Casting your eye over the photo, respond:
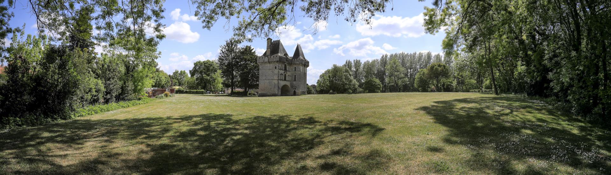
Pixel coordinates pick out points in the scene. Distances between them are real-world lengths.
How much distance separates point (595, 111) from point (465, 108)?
4.43 meters

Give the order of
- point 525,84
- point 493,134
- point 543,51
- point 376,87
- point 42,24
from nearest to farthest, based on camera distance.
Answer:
point 493,134, point 42,24, point 543,51, point 525,84, point 376,87

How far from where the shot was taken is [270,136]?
830 centimetres

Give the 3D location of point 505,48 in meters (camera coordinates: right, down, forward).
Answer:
(12.67, -2.44, 15.21)

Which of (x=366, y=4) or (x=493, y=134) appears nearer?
(x=493, y=134)

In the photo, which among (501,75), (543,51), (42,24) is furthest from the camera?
(501,75)

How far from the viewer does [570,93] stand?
34.6 ft

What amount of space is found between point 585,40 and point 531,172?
30.7ft

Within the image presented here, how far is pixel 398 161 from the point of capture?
592 centimetres

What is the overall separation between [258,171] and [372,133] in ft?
14.9

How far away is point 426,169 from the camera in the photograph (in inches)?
213

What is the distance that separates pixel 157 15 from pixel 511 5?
19620 mm

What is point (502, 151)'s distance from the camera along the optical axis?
6.30m

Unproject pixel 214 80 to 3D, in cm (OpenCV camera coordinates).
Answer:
(-2014, -156, 5350)

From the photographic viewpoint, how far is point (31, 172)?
16.0ft

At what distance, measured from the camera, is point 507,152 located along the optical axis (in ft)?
20.4

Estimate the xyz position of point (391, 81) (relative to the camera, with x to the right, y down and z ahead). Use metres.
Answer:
(25.55, -1.88, 71.12)

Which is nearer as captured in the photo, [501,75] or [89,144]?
[89,144]

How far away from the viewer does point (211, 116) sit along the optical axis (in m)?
12.6

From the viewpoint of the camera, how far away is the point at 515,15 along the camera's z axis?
13719mm

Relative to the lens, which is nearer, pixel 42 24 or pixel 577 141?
pixel 577 141

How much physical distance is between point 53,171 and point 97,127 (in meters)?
5.08

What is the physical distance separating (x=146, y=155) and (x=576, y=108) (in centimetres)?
1620
